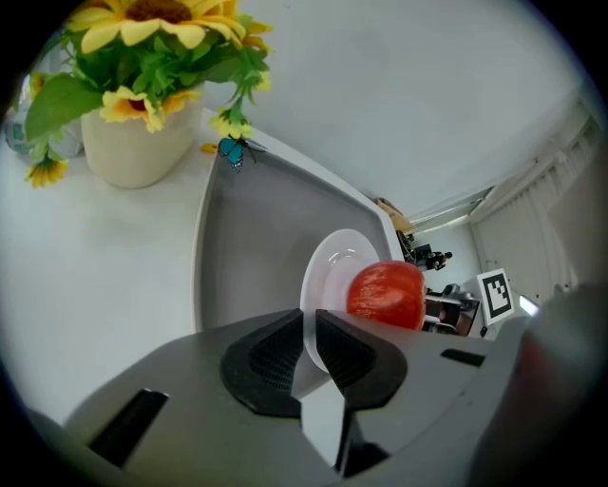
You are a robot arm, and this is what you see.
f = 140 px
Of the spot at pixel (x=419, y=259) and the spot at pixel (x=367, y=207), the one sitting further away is the spot at pixel (x=419, y=259).
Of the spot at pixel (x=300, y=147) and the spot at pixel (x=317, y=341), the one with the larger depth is the spot at pixel (x=300, y=147).
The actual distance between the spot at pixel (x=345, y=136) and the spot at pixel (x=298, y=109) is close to 172 mm.
